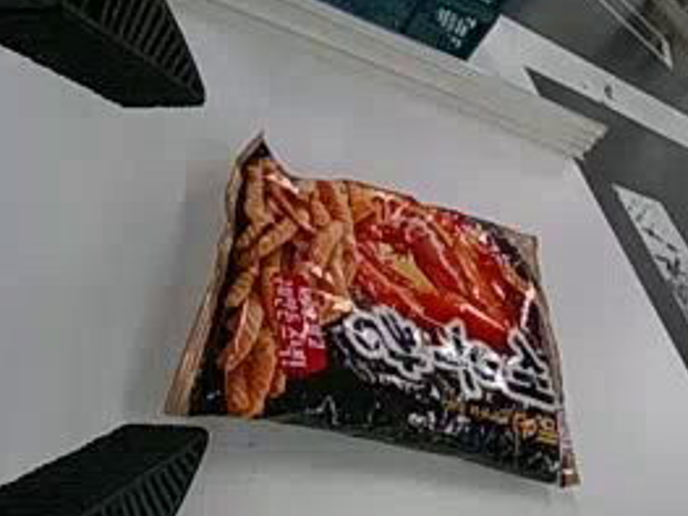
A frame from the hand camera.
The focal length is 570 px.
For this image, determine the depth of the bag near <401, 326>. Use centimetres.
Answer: 29.3
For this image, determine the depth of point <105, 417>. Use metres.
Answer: 0.232
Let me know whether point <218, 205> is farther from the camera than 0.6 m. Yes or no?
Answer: no
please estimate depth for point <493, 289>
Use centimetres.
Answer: 33.7
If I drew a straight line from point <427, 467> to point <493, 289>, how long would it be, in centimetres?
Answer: 11.3
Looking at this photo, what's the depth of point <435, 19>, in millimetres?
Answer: 509
